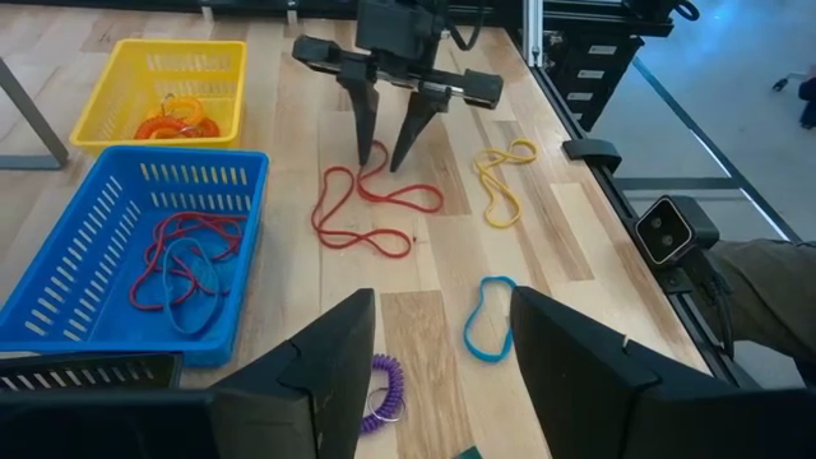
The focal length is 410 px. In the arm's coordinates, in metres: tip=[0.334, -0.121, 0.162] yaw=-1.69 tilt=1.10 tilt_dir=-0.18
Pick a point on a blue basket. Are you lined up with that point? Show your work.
Blue basket: pixel (69, 313)
Spot straight below the gripper: below the image
Gap right in the image ~ -0.202 m
Gap up in the image ~ 0.071 m
Image right, in the arm's axes = (cos(yaw), sin(yaw)) = (cos(-1.69), sin(-1.69)) = (-0.119, -0.993)
Image up, in the arm's axes = (-sin(yaw), cos(yaw)) = (0.993, -0.119)
Move = gap right * image right + gap up * image up = -0.202 * (-0.119, -0.993) + 0.071 * (0.993, -0.119) = (0.095, 0.192) m
Target = tip + move = (0.334, -0.121) + (0.095, 0.192) = (0.429, 0.071) m
Distance to move = sqrt(0.095**2 + 0.192**2) = 0.214 m
Lined up (within 0.02 m)? 0.214 >= 0.02, so no
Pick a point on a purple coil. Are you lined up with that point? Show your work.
Purple coil: pixel (386, 364)
Spot straight below the gripper: below the image
Gap right in the image ~ -0.009 m
Gap up in the image ~ 0.059 m
Image right, in the arm's axes = (cos(yaw), sin(yaw)) = (cos(-1.69), sin(-1.69)) = (-0.119, -0.993)
Image up, in the arm's axes = (-sin(yaw), cos(yaw)) = (0.993, -0.119)
Move = gap right * image right + gap up * image up = -0.009 * (-0.119, -0.993) + 0.059 * (0.993, -0.119) = (0.060, 0.002) m
Target = tip + move = (0.334, -0.121) + (0.060, 0.002) = (0.394, -0.119) m
Distance to move = sqrt(0.060**2 + 0.002**2) = 0.060 m
Lined up (within 0.02 m)? 0.060 >= 0.02, so no
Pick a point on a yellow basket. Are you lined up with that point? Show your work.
Yellow basket: pixel (157, 68)
Spot straight below the gripper: below the image
Gap right in the image ~ -0.245 m
Gap up in the image ~ 0.326 m
Image right, in the arm's axes = (cos(yaw), sin(yaw)) = (cos(-1.69), sin(-1.69)) = (-0.119, -0.993)
Image up, in the arm's axes = (-sin(yaw), cos(yaw)) = (0.993, -0.119)
Move = gap right * image right + gap up * image up = -0.245 * (-0.119, -0.993) + 0.326 * (0.993, -0.119) = (0.353, 0.204) m
Target = tip + move = (0.334, -0.121) + (0.353, 0.204) = (0.687, 0.083) m
Distance to move = sqrt(0.353**2 + 0.204**2) = 0.408 m
Lined up (within 0.02 m)? 0.408 >= 0.02, so no
